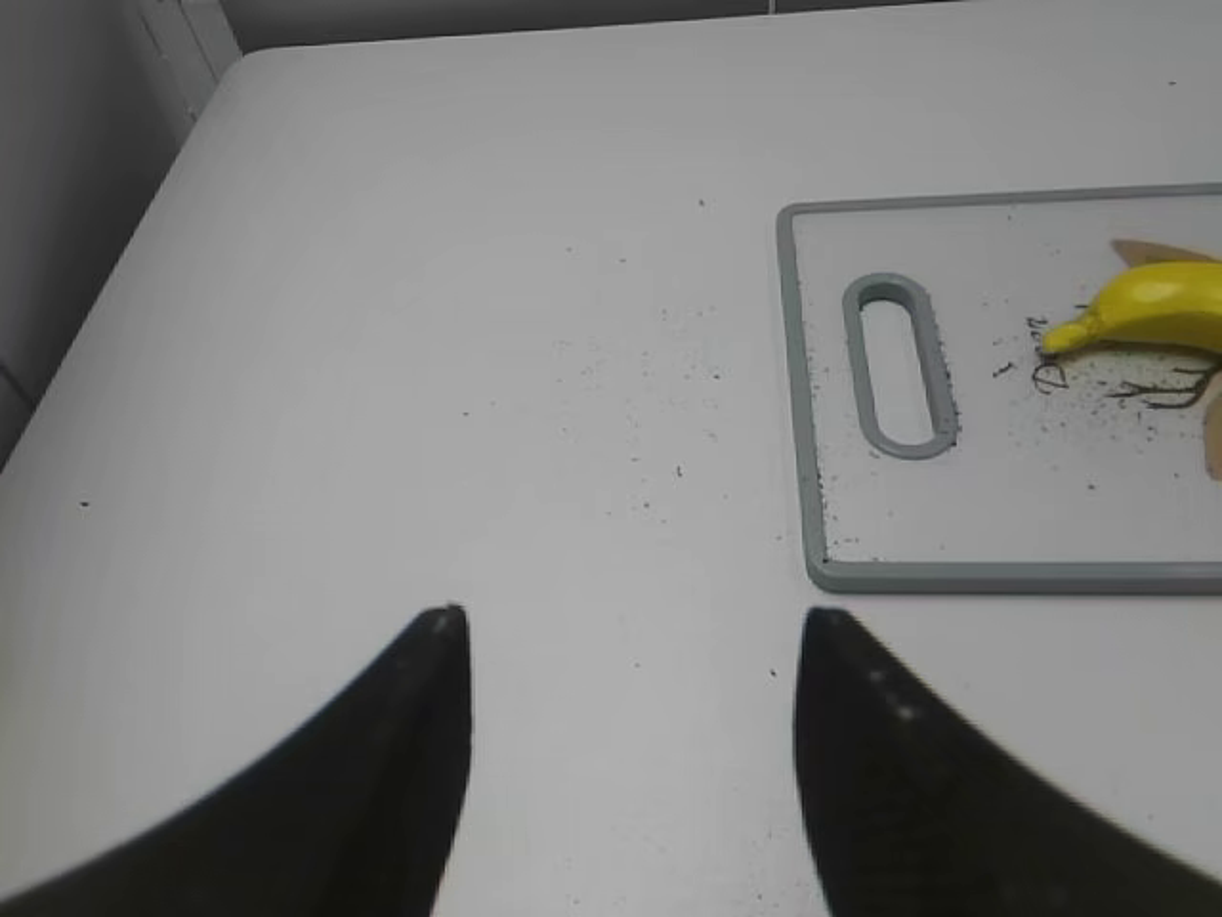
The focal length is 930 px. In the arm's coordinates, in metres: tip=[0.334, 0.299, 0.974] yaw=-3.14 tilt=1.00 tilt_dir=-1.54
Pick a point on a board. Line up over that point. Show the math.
Board: pixel (821, 383)
Spot straight below the gripper: below the image
Offset right in the image ≈ 0.078 m
Offset up in the image ≈ 0.229 m
Image right, in the arm's axes = (cos(yaw), sin(yaw)) = (cos(-3.14), sin(-3.14)) = (-1.000, -0.002)
Image up, in the arm's axes = (-sin(yaw), cos(yaw)) = (0.002, -1.000)
Move = offset right × image right + offset up × image up = 0.078 × (-1.000, -0.002) + 0.229 × (0.002, -1.000) = (-0.078, -0.229) m
New position = tip + move = (0.334, 0.299) + (-0.078, -0.229) = (0.256, 0.070) m
Distance to move = √((-0.078)² + (-0.229)²) = 0.242 m
Lined up to begin with (within 0.02 m)? 0.242 ≥ 0.02, so no
